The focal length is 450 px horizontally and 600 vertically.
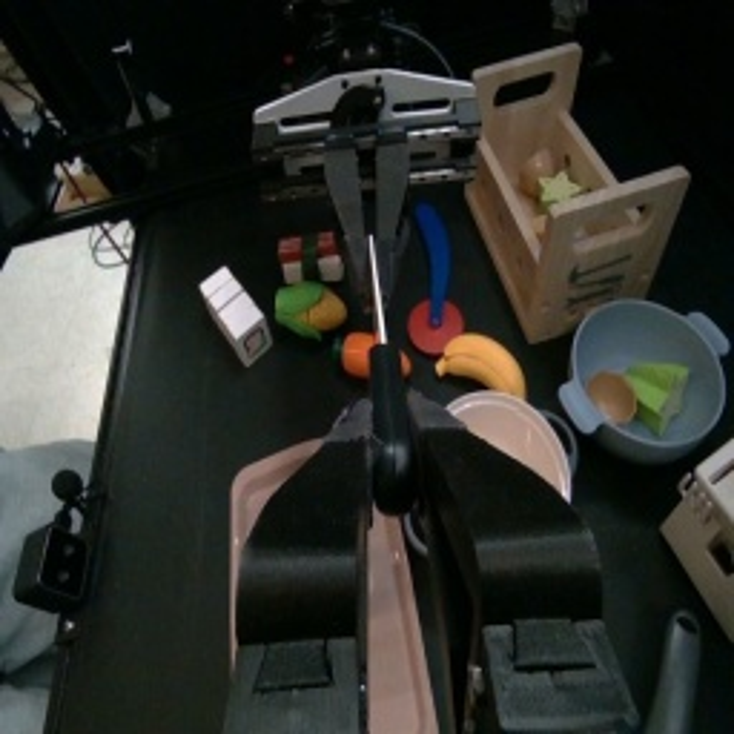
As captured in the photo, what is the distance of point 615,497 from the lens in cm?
39.3

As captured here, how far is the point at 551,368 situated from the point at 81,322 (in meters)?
1.773

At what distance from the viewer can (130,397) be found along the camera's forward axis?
0.517 m

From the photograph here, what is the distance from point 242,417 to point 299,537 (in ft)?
1.388

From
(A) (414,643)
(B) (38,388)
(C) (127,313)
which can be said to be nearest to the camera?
(A) (414,643)

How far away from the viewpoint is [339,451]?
0.106 meters

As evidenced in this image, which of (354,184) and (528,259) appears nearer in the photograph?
(354,184)

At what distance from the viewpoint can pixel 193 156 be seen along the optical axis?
768 millimetres

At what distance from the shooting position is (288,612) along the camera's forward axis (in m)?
0.072

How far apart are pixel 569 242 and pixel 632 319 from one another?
9.1 cm

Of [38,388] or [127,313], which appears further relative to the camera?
[38,388]

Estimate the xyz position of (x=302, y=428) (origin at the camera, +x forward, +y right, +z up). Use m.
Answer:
(0.466, -0.068, -0.049)

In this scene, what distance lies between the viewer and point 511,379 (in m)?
0.431

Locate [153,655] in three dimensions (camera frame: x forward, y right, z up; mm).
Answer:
(376, -182, -183)

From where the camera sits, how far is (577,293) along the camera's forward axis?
1.463ft

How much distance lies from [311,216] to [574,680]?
61.1cm

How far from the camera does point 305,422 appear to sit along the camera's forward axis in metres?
0.469

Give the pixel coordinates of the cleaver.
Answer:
(388,474)
